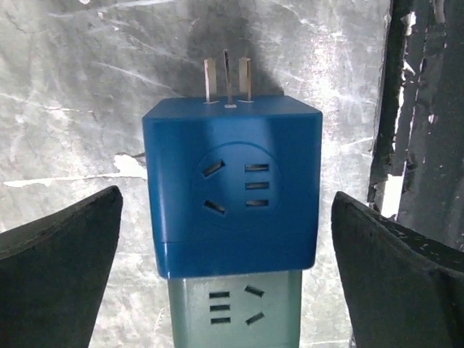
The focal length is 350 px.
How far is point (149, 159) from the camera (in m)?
0.112
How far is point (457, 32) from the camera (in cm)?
16.5
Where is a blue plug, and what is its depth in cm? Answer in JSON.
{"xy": [233, 149], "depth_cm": 11.2}
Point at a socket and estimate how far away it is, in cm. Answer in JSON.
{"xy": [238, 311], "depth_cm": 13.5}
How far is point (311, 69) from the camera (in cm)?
16.6
